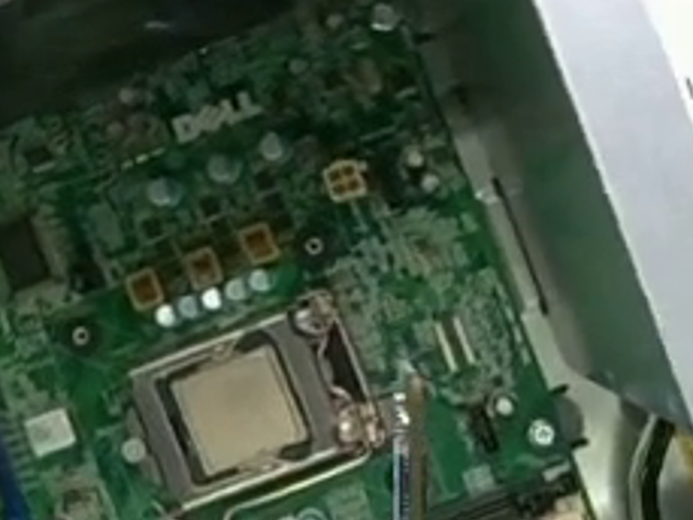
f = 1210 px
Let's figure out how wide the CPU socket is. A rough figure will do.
7 centimetres wide.

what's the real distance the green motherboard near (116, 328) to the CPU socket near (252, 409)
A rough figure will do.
Looks like 5 centimetres.

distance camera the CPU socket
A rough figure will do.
About 35 centimetres from the camera.

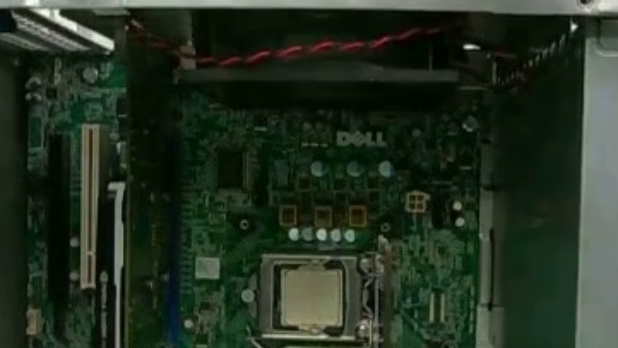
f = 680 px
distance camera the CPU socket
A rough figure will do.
About 36 centimetres from the camera.

